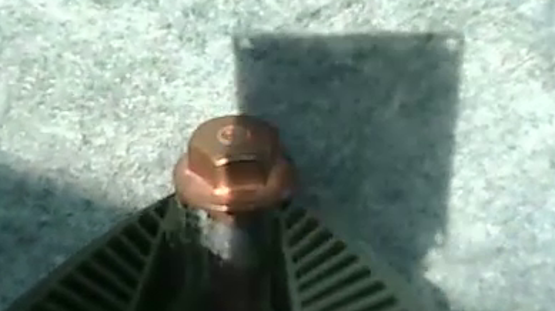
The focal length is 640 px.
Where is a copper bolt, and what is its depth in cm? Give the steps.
Location: (234, 169)
Opposite edges: (177, 164), (290, 164)
Size in the image = 290 − 177 = 113 px
Actual size ≈ 1.9 cm
Depth = focal length × actual size / size in the image = 640 × 1.9 / 113 = 10.8 cm
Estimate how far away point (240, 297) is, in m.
0.113
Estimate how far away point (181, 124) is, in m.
0.110
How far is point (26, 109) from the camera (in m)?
0.110
